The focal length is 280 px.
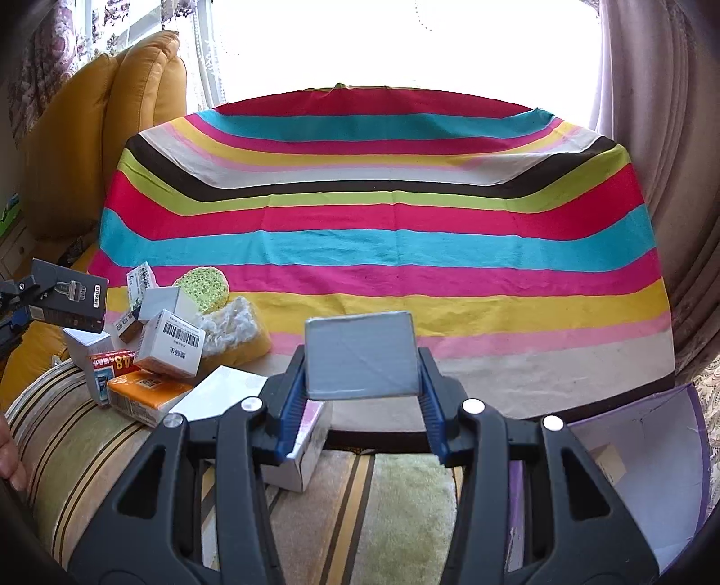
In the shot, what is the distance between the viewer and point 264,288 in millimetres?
273

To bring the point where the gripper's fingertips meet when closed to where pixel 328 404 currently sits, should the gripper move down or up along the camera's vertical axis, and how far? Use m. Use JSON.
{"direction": "down", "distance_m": 0.044}

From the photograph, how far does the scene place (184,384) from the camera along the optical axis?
0.18 m

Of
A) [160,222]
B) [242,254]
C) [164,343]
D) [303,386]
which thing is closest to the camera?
[303,386]

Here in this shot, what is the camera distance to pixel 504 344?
0.22 metres

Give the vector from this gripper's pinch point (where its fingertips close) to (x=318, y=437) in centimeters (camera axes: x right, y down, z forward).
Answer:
(-2.8, 5.7, 1.5)

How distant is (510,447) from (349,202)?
14.63 inches

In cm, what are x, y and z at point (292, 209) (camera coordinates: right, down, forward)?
(-10.4, -10.2, 38.3)

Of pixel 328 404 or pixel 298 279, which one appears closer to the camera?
pixel 328 404

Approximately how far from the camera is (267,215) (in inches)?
14.80

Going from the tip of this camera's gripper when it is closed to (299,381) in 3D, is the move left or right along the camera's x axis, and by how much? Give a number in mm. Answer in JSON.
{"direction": "left", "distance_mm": 25}

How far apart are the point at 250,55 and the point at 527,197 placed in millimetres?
729

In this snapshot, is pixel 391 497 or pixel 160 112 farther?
pixel 160 112

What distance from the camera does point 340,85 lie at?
498 mm

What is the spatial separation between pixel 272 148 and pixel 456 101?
422 millimetres

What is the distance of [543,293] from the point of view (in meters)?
0.25

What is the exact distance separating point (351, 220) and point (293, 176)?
0.650 feet

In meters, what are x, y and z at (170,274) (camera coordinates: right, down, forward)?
(-0.254, -0.008, 0.298)

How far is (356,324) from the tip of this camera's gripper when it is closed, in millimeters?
28

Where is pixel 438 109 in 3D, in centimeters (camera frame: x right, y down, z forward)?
(16.1, -37.1, 50.5)

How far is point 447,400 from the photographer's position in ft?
0.26

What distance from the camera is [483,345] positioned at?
0.22 meters

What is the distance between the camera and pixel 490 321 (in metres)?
0.23

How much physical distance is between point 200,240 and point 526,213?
492 millimetres

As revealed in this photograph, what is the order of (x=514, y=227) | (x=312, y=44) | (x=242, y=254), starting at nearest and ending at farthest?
1. (x=242, y=254)
2. (x=514, y=227)
3. (x=312, y=44)

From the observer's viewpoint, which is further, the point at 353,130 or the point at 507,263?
the point at 353,130

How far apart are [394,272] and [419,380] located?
0.19 meters
